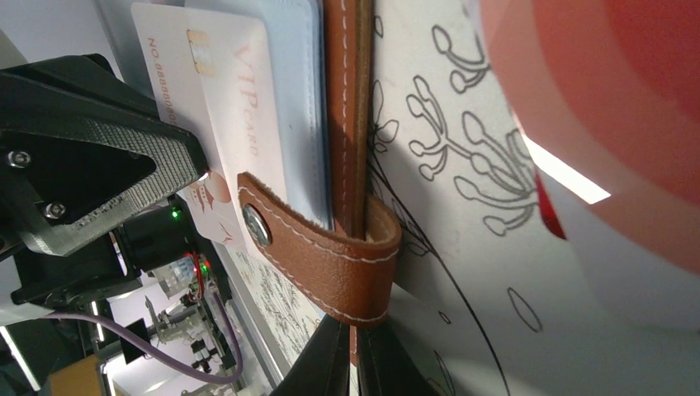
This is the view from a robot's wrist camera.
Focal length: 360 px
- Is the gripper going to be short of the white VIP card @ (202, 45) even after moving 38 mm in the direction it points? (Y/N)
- N
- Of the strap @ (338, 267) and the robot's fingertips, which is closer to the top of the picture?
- The strap @ (338, 267) is nearer the top of the picture than the robot's fingertips.
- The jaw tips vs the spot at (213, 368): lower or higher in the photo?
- In the photo, the jaw tips appear higher than the spot at (213, 368).
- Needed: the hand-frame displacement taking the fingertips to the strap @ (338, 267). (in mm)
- The fingertips need to go 4 mm left, 34 mm up and 20 mm back.
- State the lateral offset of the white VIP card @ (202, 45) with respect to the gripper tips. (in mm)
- Maybe 41 mm left.
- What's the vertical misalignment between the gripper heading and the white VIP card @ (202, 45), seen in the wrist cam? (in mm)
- 69 mm up.
